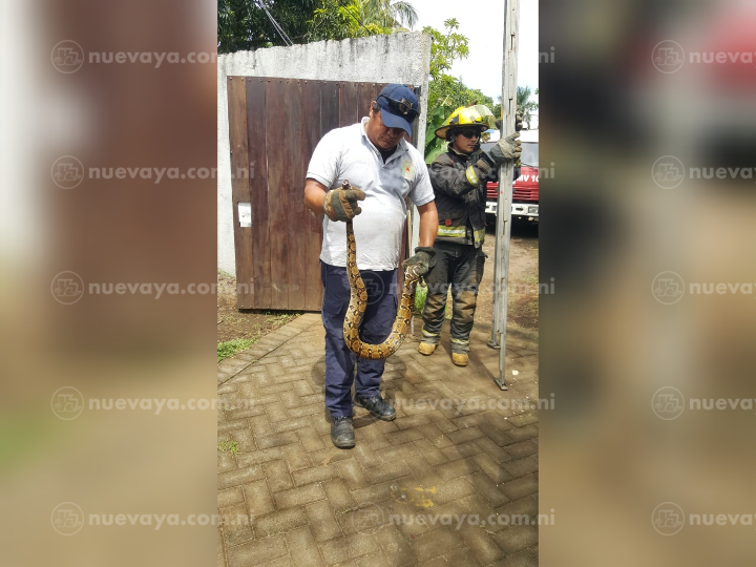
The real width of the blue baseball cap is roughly 0.18 m.
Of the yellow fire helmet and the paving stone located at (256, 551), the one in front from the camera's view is the paving stone.
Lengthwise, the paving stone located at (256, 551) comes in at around 0.23 m.
